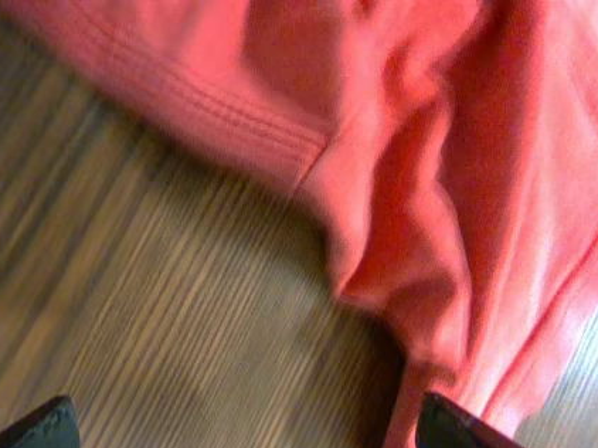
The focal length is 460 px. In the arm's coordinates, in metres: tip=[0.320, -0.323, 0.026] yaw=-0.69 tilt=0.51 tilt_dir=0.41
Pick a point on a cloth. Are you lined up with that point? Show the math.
Cloth: at (474, 128)
Spot straight below the gripper: (216, 376)
Gap right in the image ≈ 0.084 m
Gap up in the image ≈ 0.076 m
Image right, in the arm's axes = (cos(yaw), sin(yaw)) = (cos(-0.69), sin(-0.69)) = (0.771, -0.637)
Image up, in the arm's axes = (-sin(yaw), cos(yaw)) = (0.637, 0.771)
Move = gap right × image right + gap up × image up = 0.084 × (0.771, -0.637) + 0.076 × (0.637, 0.771) = (0.113, 0.005) m
Goal = tip + move = (0.320, -0.323) + (0.113, 0.005) = (0.433, -0.318) m
Distance to move = √(0.113² + 0.005²) = 0.113 m
Lined up (within 0.02 m)? 0.113 ≥ 0.02, so no
